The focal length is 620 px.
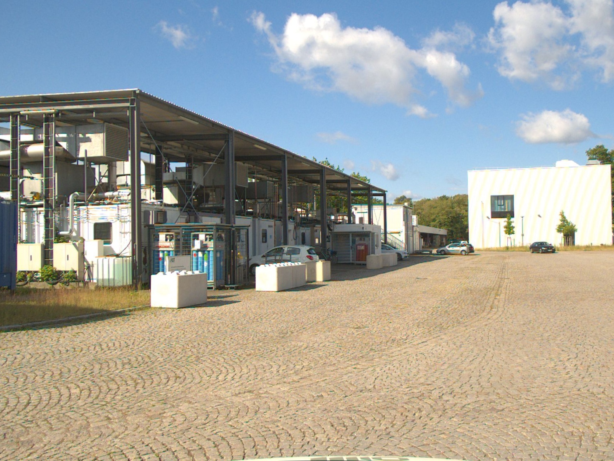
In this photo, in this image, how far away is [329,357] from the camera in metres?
9.17

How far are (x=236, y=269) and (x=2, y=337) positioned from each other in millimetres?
12645

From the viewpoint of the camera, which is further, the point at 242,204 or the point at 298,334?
the point at 242,204

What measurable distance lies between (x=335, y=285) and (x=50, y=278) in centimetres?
1077

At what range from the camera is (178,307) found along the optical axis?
1603 cm

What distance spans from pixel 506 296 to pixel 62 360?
44.9 ft

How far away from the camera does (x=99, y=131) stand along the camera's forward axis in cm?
2408

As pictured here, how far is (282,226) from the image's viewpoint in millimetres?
42502

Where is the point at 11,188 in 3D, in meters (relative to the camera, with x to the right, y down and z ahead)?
(-12.58, -1.73, 26.78)

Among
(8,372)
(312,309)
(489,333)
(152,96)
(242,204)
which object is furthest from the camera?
(242,204)

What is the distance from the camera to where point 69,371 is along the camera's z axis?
27.7 feet

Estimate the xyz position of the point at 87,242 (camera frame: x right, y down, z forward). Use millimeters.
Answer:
(-8128, 429, 23230)

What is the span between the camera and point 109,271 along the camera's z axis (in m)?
22.1

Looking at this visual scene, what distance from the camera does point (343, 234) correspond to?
46.0 meters

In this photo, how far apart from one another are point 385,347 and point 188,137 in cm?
2300

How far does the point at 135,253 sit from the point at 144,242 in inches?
29.2

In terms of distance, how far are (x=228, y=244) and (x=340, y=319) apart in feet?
32.9

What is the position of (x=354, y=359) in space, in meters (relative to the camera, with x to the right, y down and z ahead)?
(0.68, 1.76, 8.87)

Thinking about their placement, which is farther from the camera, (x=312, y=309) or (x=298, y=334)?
(x=312, y=309)

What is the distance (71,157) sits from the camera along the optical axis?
25.0 meters

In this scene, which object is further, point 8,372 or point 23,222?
point 23,222

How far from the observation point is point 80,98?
23962mm

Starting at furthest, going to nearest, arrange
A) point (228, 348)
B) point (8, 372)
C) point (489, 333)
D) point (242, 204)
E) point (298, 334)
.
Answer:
1. point (242, 204)
2. point (298, 334)
3. point (489, 333)
4. point (228, 348)
5. point (8, 372)
